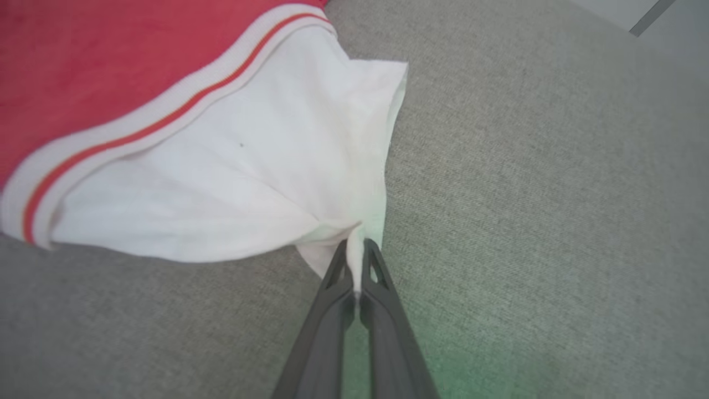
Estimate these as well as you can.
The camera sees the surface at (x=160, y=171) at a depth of 10cm.
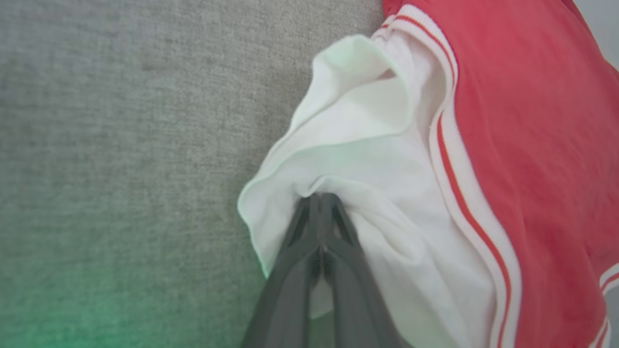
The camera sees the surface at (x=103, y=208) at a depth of 7cm.
